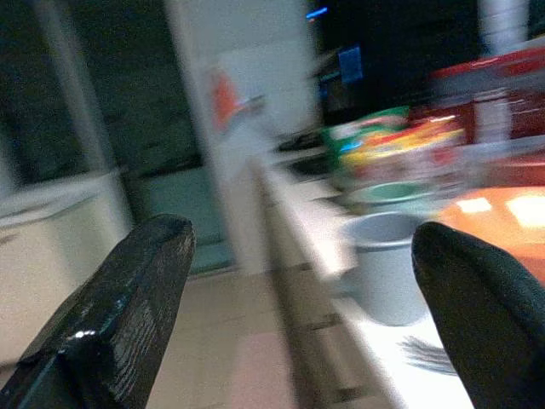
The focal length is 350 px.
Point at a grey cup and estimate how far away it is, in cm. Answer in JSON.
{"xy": [387, 265], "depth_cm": 29.5}
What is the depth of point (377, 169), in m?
0.490
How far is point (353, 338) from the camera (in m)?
0.294
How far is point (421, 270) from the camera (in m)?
0.098
